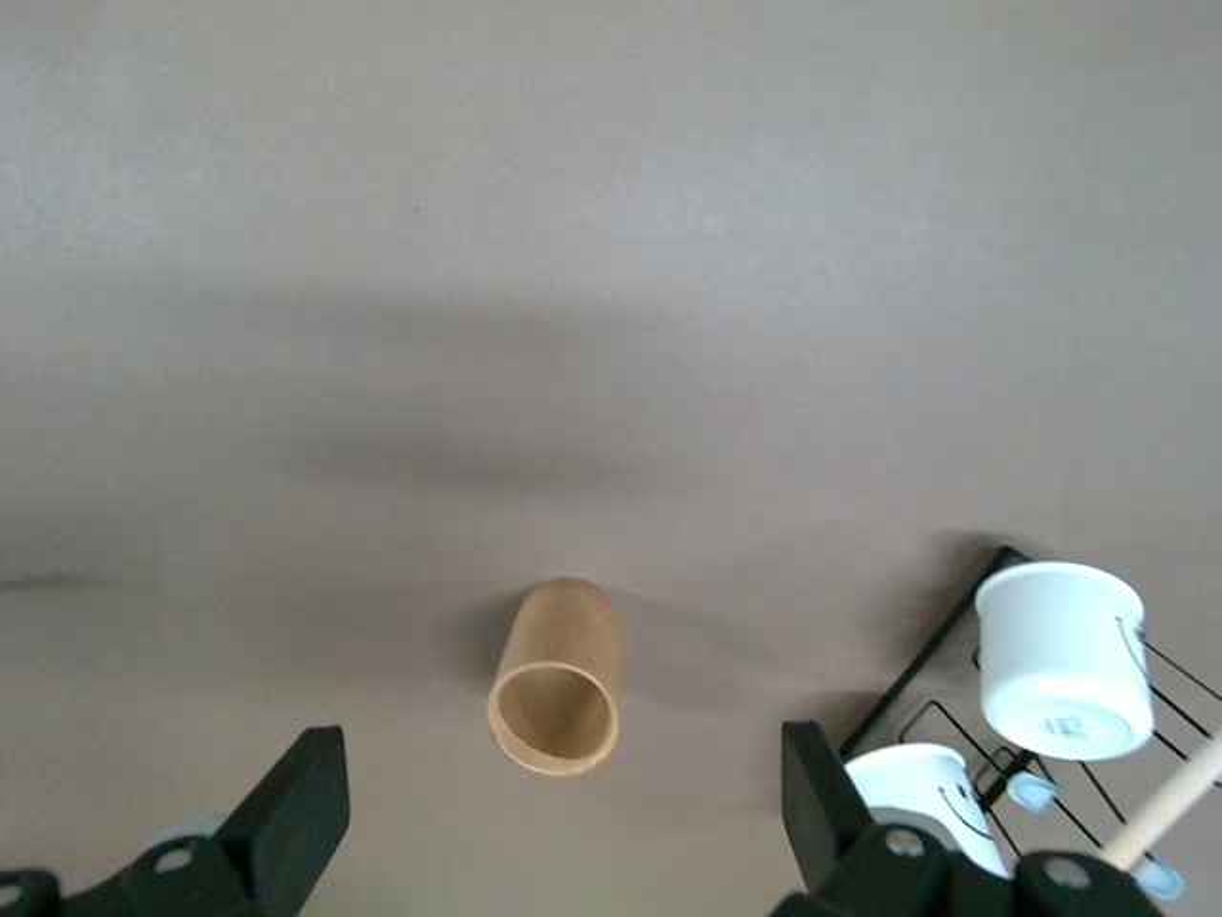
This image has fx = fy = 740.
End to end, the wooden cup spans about 0.14 meters.
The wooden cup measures 0.08 meters across.
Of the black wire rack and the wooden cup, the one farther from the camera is the wooden cup.
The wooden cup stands 0.13 meters high.
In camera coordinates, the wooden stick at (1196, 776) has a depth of 0.40 meters.
